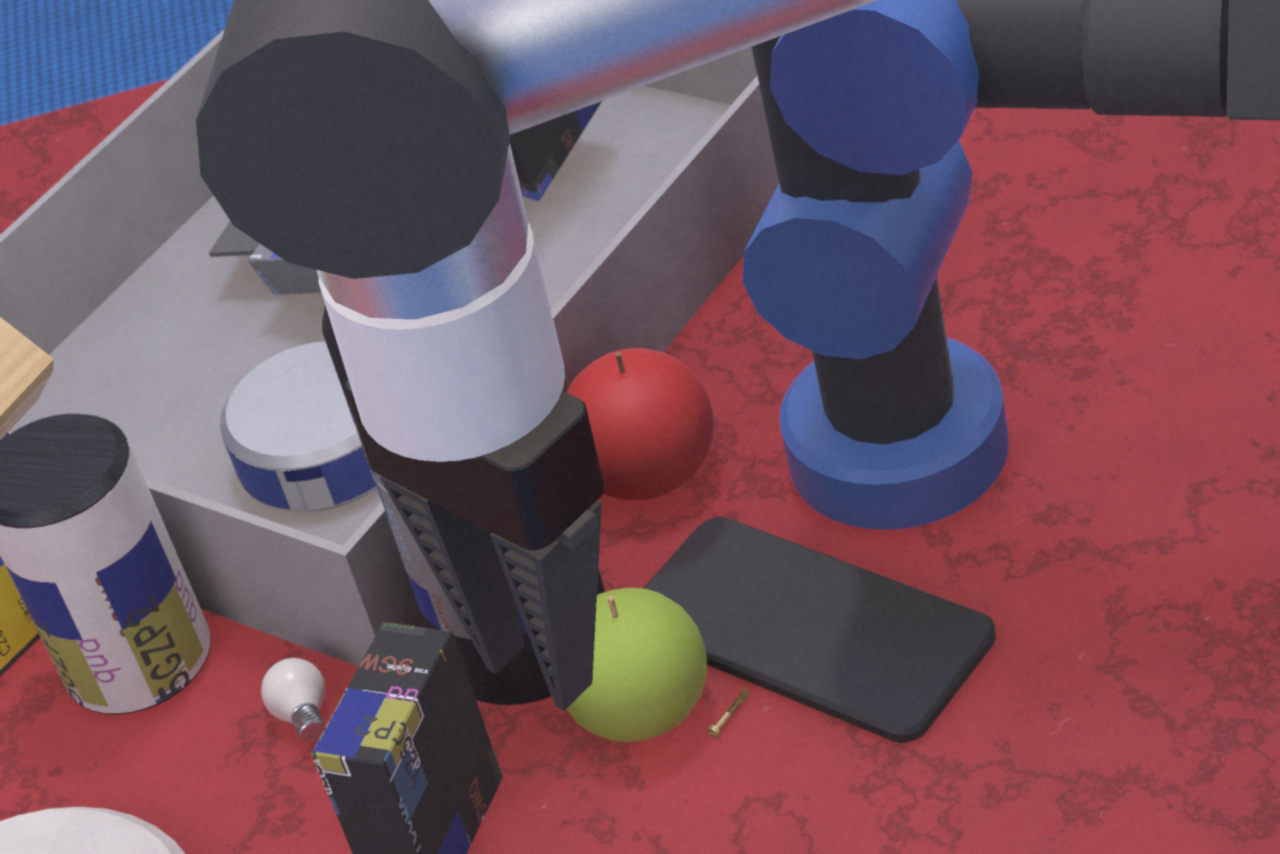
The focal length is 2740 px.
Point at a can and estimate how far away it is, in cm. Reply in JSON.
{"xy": [97, 565], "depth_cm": 111.1}
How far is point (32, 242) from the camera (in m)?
1.335
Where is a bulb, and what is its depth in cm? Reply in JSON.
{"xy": [296, 696], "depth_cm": 113.1}
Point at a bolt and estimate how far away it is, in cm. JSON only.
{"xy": [727, 715], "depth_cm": 110.1}
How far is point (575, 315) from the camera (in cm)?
120.9
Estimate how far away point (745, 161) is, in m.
1.301
